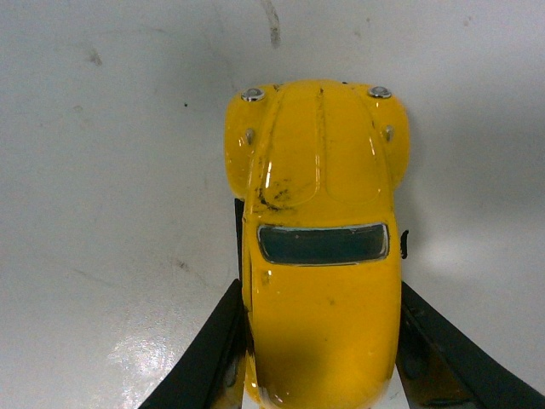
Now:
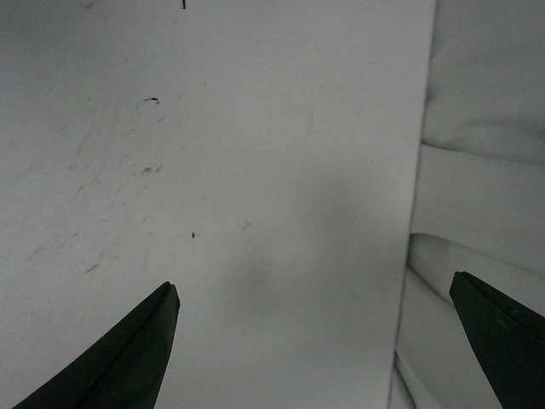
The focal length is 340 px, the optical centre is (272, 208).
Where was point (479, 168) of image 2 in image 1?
out of view
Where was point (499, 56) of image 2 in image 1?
out of view
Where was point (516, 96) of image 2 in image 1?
out of view
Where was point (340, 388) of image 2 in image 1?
out of view
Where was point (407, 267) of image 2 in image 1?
out of view
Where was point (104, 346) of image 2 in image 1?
on the gripper
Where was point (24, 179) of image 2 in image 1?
out of view
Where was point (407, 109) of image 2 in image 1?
out of view
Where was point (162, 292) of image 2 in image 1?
on the gripper
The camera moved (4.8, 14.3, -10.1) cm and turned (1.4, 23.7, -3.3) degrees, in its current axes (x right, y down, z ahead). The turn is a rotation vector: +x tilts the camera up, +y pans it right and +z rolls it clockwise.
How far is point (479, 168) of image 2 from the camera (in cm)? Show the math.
Match in image 1: out of view, so can't triangulate
Depth ≈ 25.3 cm
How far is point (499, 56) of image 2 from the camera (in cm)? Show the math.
Match in image 1: out of view, so can't triangulate
Depth ≈ 24.0 cm
